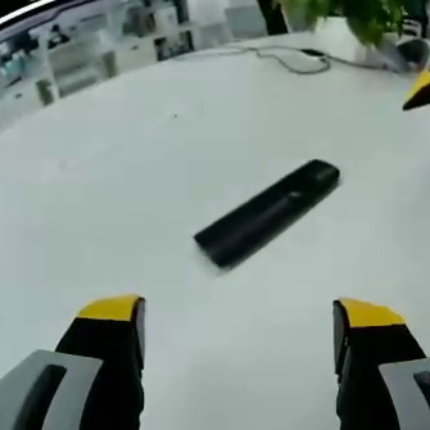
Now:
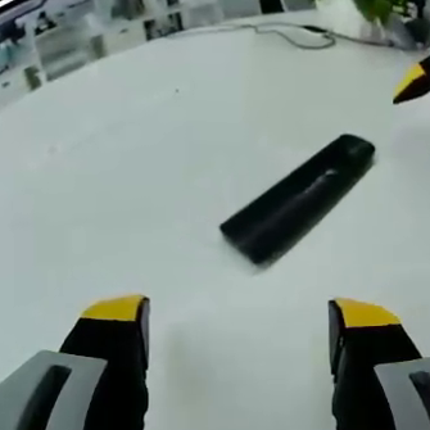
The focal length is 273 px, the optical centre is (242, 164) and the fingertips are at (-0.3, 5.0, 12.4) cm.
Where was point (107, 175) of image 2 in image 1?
[109, 191]
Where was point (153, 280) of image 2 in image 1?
[146, 285]
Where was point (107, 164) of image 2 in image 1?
[109, 182]
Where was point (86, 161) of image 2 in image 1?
[91, 178]
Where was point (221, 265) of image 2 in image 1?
[195, 271]
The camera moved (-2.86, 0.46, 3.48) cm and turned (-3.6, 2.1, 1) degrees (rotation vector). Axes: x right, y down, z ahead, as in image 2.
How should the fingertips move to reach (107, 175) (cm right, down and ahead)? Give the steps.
Same point in image 1: (109, 191)
Lens distortion: too large to triangulate
Depth ≈ 24.7 cm
Right of the camera ≈ -13.5 cm
Down from the camera ≈ 1.0 cm
Offset = (right, down, depth) − fingertips = (-13.5, 1.0, 24.7) − (-0.3, 5.0, 12.4) = (-13.2, -4.0, 12.3) cm
If I closed now, would that point be between the fingertips? no
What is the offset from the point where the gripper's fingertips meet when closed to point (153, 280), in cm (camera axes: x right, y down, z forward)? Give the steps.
Same point in image 1: (146, 285)
Lens distortion: too large to triangulate
Depth ≈ 15.4 cm
Right of the camera ≈ -5.6 cm
Down from the camera ≈ 7.3 cm
Offset = (right, down, depth) − fingertips = (-5.6, 7.3, 15.4) − (-0.3, 5.0, 12.4) = (-5.3, 2.3, 3.0) cm
If I closed now, would that point be between the fingertips? no
